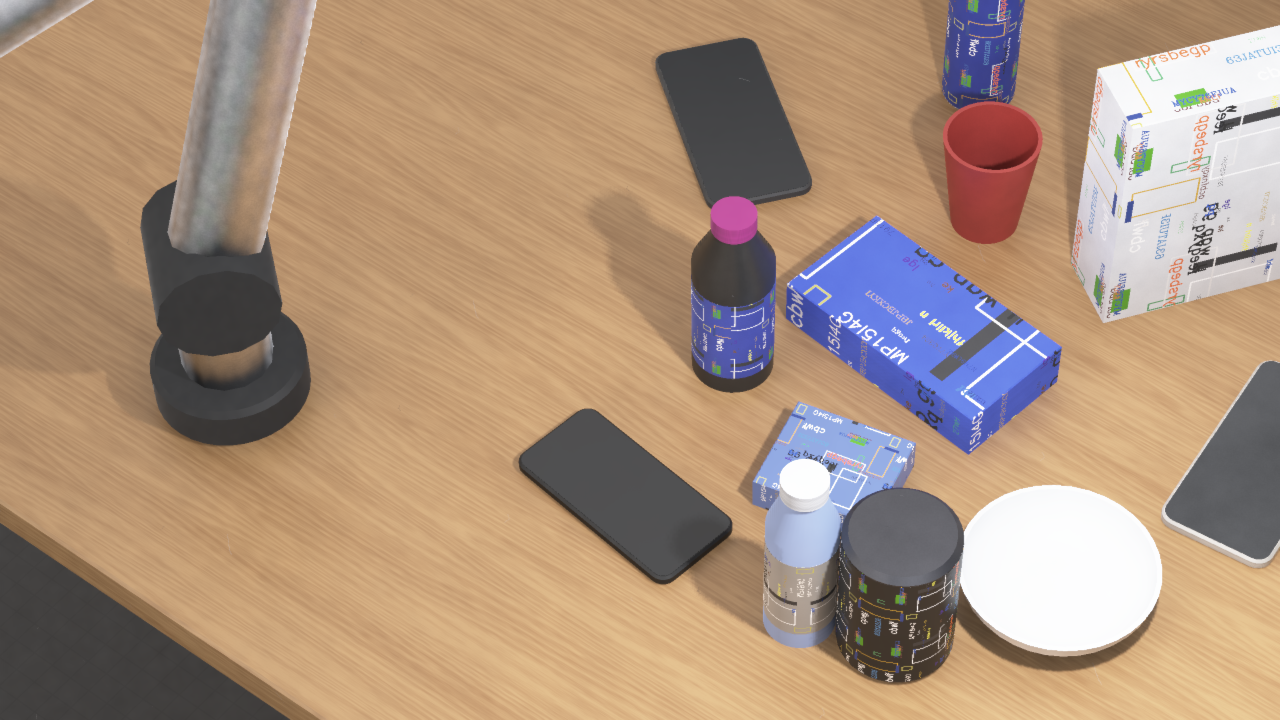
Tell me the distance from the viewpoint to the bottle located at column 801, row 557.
About 1.8 metres

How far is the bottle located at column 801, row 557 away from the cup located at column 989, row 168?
About 0.4 metres

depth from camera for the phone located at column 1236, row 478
About 2.0 metres

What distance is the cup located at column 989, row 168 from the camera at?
About 2.1 metres

